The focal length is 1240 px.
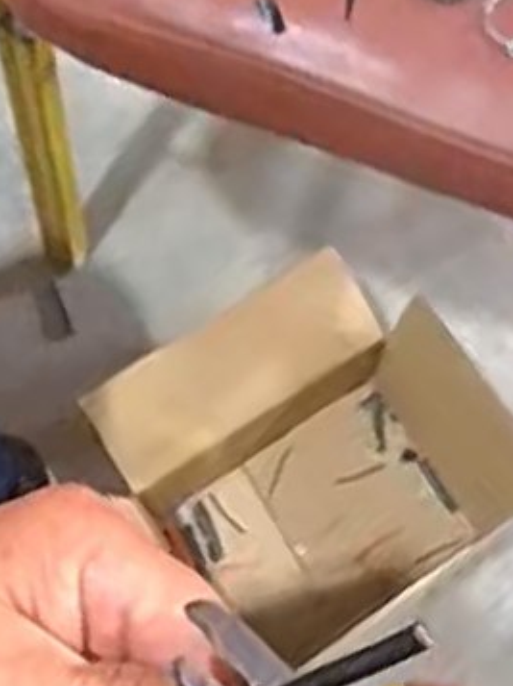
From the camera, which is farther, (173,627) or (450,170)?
(450,170)

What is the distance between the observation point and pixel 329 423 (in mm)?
898

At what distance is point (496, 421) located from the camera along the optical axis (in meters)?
0.871

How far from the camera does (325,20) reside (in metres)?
0.503

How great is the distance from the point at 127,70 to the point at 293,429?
15.86 inches

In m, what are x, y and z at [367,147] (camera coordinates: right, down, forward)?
(0.047, -0.083, 0.521)

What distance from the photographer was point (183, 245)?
0.928 meters

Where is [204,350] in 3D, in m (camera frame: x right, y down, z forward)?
(-0.033, 0.004, 0.794)

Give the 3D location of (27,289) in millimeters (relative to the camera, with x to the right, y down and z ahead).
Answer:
(-171, -41, 943)

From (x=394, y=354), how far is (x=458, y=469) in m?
0.092

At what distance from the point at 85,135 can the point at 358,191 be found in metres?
0.217

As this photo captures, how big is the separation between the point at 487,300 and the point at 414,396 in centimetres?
10.1

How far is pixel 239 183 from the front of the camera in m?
0.981

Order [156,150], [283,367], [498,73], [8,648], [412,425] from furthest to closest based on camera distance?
1. [156,150]
2. [412,425]
3. [283,367]
4. [498,73]
5. [8,648]

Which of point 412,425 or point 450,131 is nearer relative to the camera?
point 450,131

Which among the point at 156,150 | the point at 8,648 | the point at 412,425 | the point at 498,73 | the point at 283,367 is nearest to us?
the point at 8,648

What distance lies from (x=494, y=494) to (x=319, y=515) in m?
0.121

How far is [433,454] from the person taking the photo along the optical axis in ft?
2.900

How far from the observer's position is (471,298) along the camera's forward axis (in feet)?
3.078

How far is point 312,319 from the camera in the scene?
79.8 centimetres

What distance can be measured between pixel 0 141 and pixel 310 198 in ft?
0.803

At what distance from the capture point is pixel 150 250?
933 millimetres

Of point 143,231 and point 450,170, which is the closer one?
point 450,170
